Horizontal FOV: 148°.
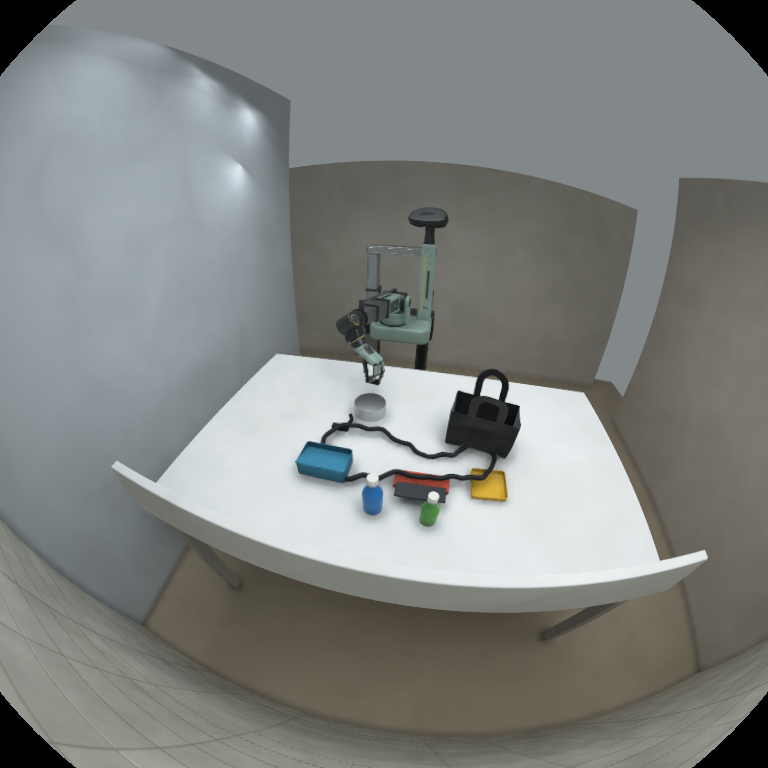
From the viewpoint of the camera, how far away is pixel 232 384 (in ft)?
5.17

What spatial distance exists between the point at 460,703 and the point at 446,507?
940mm

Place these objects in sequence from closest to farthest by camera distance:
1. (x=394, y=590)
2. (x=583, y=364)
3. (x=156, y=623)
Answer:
(x=394, y=590) < (x=156, y=623) < (x=583, y=364)

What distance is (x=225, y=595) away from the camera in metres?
1.01

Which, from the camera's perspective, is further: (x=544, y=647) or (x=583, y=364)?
(x=583, y=364)

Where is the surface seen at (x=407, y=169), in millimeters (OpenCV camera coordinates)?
(194, -1773, 2006)

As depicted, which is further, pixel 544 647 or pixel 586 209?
pixel 586 209

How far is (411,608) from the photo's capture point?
105.4cm

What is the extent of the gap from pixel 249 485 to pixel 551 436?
1059 mm

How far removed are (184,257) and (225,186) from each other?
47.0cm

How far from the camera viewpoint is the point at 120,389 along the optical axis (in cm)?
81.4

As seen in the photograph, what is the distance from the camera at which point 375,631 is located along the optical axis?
0.96 metres

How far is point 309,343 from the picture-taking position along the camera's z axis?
308.9 centimetres

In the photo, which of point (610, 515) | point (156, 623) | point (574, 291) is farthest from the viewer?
point (574, 291)

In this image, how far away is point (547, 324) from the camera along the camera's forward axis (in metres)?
2.46

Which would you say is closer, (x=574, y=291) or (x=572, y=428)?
(x=572, y=428)

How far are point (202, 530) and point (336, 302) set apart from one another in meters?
2.51

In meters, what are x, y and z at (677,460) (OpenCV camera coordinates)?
(1.937, 0.505, 1.224)

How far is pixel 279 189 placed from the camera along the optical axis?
1.62 meters

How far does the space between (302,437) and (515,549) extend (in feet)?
2.44

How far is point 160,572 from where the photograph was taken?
3.123 feet

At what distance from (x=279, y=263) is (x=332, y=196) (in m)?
0.94

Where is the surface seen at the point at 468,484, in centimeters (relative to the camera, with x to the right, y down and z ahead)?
(25.0, 29.7, 81.9)
